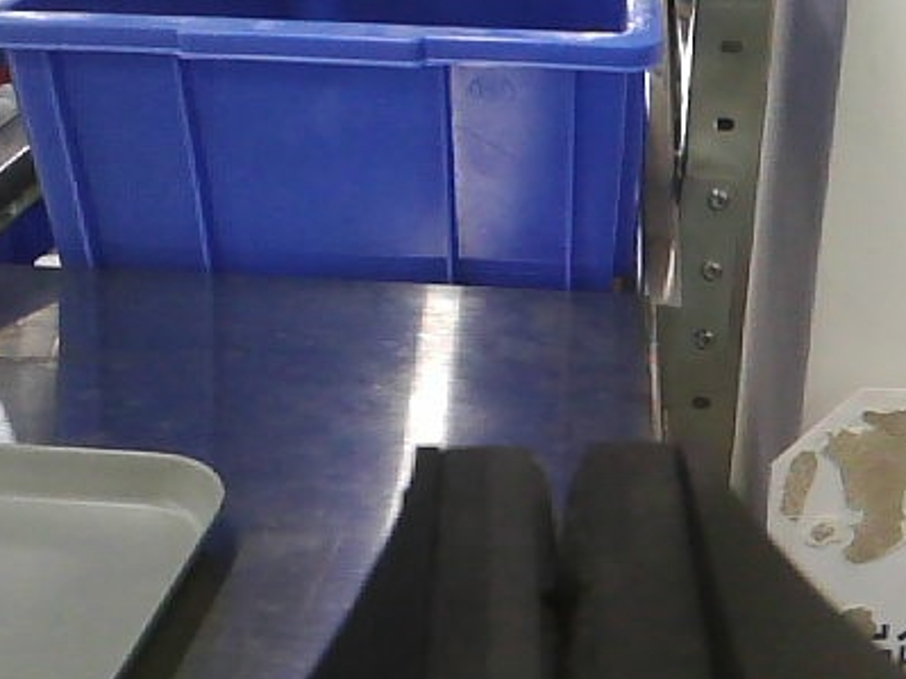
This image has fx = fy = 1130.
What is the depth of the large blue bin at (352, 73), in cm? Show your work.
Actual span ≈ 31.5 cm
Edge pixels: (13, 64), (646, 82)
Span in the image = √((646 − 13)² + (82 − 64)²) = 633 px
Depth = focal length × actual span ÷ span in the image = 1130 × 31.5 ÷ 633 = 56.2 cm
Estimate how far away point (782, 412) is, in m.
0.869
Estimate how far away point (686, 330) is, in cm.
73.0
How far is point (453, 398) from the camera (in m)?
0.466
